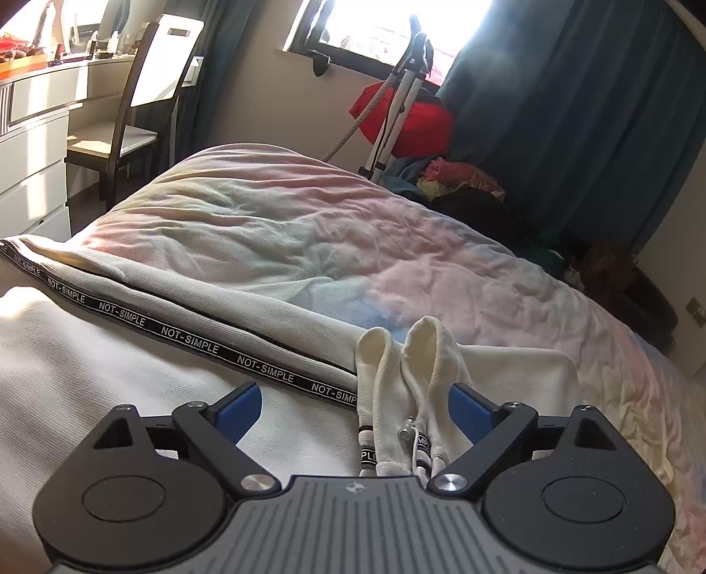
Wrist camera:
Q: What distance separates the bed at pixel (x=309, y=229) from the collar at pixel (x=406, y=384)? Reply in plain English.
A: Straight-line distance, the bed at pixel (x=309, y=229) to the collar at pixel (x=406, y=384): 9.9 inches.
Q: What distance separates the glossy black woven tape at pixel (x=190, y=342) from pixel (x=360, y=245)? Reply in plain English.
A: Straight-line distance, the glossy black woven tape at pixel (x=190, y=342) to pixel (x=360, y=245): 11.5 inches.
Q: What distance separates pixel (x=250, y=207) from pixel (x=452, y=136)? Tell me briefly.
A: Straight-line distance, pixel (x=250, y=207) to pixel (x=452, y=136): 50.7 inches.
Q: What distance separates pixel (x=198, y=221) from pixel (x=320, y=382)? Tell me briefly.
A: Straight-line distance, pixel (x=198, y=221) to pixel (x=320, y=382): 9.9 inches.
